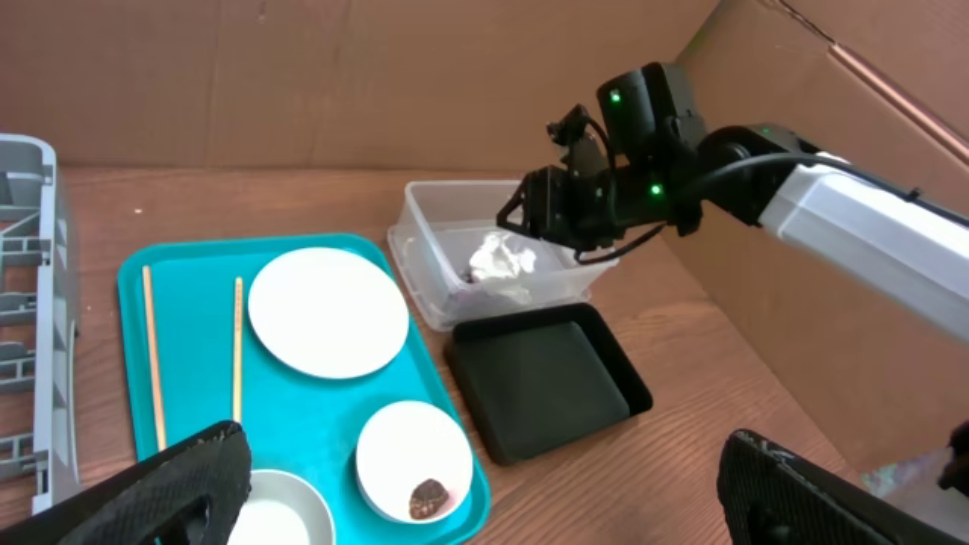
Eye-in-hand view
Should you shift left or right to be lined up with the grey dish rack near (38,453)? left
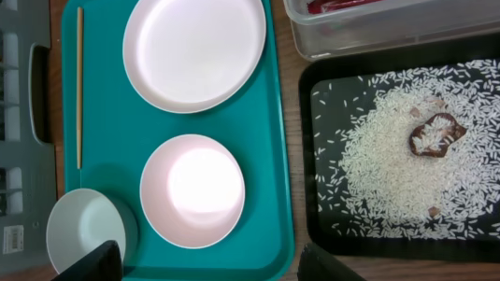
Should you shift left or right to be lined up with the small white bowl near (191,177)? left
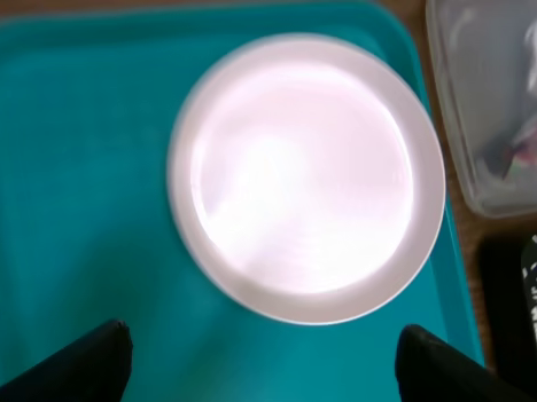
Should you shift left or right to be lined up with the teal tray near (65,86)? left
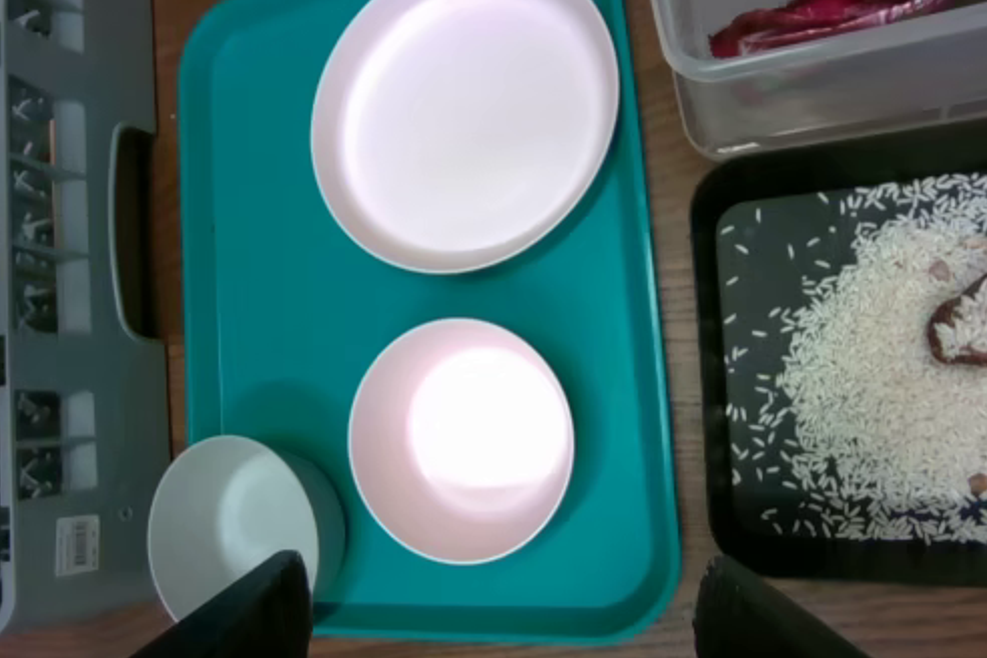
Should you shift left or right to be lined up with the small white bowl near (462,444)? left
